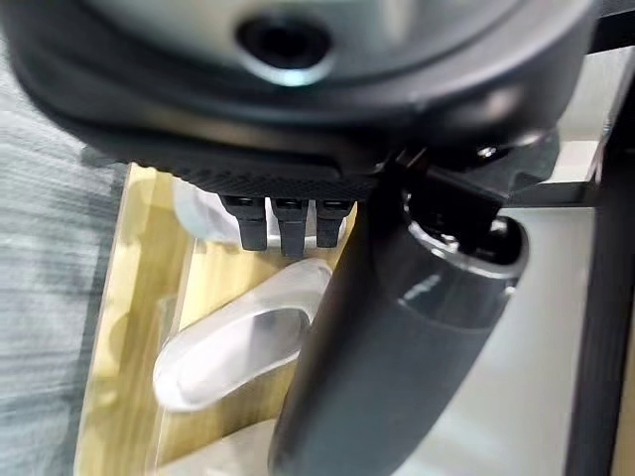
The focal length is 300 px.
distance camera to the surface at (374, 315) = 6 cm
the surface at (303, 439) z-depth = 8 cm
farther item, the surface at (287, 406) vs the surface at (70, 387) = The surface at (70, 387)
